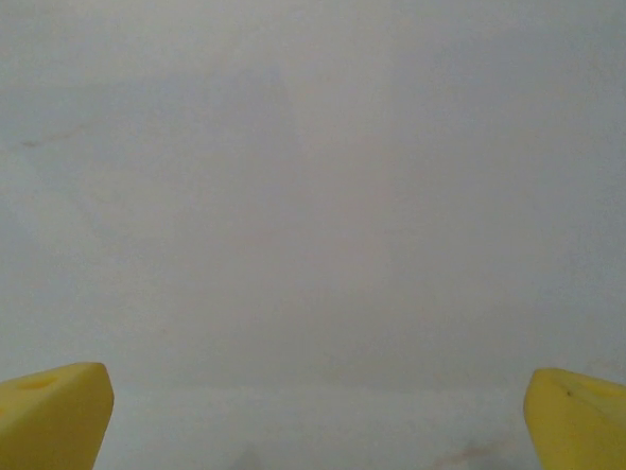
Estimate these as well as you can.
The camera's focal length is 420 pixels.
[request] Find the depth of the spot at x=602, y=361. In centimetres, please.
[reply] 13.3 centimetres.
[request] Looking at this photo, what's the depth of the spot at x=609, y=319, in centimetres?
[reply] 14.0 centimetres.
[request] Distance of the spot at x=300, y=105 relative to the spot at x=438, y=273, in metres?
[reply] 0.121 metres.
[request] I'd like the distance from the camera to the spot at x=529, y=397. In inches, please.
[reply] 3.6 inches.
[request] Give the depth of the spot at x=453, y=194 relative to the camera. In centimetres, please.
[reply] 17.8 centimetres.
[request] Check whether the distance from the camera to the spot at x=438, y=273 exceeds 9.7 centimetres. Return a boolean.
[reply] True
